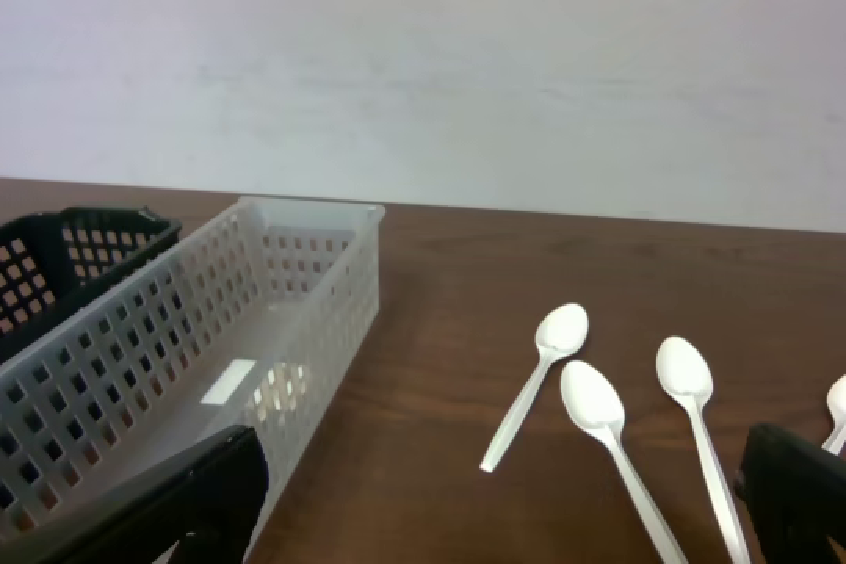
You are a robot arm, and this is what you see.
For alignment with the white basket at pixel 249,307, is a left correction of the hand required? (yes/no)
Yes.
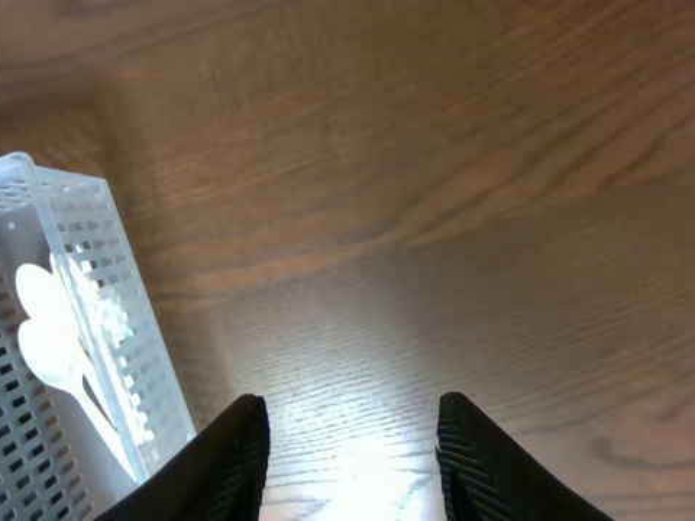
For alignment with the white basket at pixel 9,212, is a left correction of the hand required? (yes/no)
Yes.
